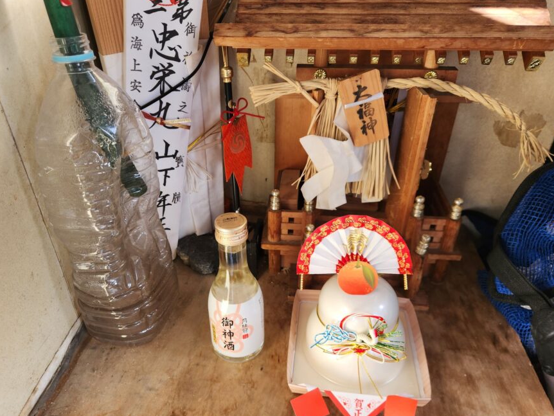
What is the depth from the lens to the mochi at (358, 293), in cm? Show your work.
Edge pixels: (358, 215), (345, 387)
Real span across the line of sight ~ 16.9 cm
Apparent span = sqrt((358 - 345)**2 + (387 - 215)**2) = 172 px
Focal length ~ 420 px
Depth = focal length * real span / apparent span = 420 * 16.9 / 172 = 41.3 cm
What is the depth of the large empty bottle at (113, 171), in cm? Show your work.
Edge pixels: (70, 36), (127, 343)
Real span across the line of sight ~ 31.0 cm
Apparent span = sqrt((127 - 70)**2 + (343 - 36)**2) = 312 px
Depth = focal length * real span / apparent span = 420 * 31.0 / 312 = 41.7 cm
